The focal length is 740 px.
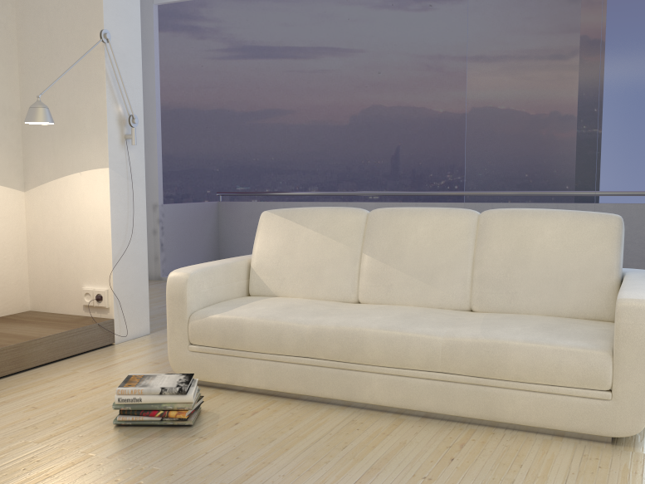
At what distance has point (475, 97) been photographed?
6.06 m

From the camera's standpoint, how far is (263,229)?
4072mm

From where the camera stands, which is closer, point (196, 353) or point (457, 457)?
point (457, 457)

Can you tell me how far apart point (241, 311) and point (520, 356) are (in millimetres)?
1309

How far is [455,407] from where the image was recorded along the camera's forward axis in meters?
3.03

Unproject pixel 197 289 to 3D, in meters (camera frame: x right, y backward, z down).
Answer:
(-0.62, -3.62, 0.23)

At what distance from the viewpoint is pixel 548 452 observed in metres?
2.73

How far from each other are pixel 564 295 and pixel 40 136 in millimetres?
3257

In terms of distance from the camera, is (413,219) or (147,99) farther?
(147,99)

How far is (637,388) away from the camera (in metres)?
2.74

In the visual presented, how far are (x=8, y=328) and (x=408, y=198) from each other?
8304mm

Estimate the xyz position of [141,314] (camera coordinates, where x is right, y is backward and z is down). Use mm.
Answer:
(-1175, -4712, 469)

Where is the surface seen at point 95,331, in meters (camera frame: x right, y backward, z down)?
(-1.36, -4.31, 0.53)

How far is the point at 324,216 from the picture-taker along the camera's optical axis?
3.94 metres

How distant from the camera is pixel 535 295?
340cm

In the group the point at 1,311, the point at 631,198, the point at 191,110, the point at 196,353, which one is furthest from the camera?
the point at 191,110

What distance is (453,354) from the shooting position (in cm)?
301

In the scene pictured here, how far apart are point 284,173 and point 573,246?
804cm

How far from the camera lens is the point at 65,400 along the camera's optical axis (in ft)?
10.9

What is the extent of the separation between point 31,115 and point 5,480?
6.62 feet

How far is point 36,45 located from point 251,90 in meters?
6.52

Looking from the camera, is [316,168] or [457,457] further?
[316,168]

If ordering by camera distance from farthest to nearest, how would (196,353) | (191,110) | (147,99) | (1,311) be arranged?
(191,110), (147,99), (1,311), (196,353)
